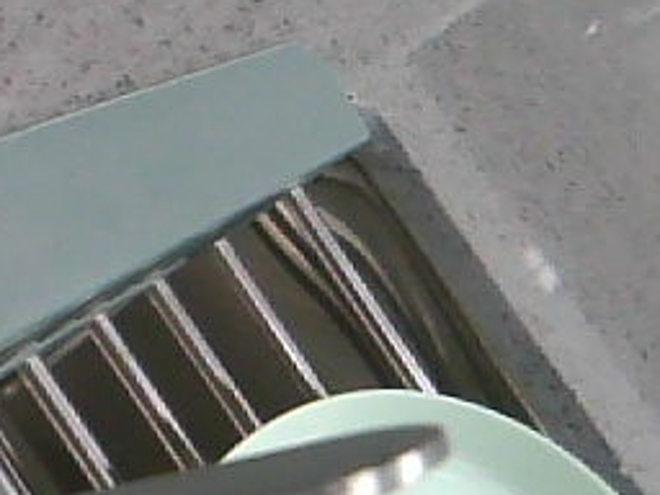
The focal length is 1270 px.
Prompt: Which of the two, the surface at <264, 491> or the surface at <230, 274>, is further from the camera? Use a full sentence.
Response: Given the surface at <264, 491> and the surface at <230, 274>, the farther one from the lens is the surface at <230, 274>.

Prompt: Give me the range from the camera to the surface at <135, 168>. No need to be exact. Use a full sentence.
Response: The distance between the camera and the surface at <135, 168> comes out to 279 mm.

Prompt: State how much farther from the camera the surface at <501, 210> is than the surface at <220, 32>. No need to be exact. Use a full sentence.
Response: Along the optical axis, the surface at <501, 210> is offset behind the surface at <220, 32> by 90 mm.

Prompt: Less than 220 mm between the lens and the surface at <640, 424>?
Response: No

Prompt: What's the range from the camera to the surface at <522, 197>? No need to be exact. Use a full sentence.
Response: By my estimate, the surface at <522, 197> is 460 mm from the camera.

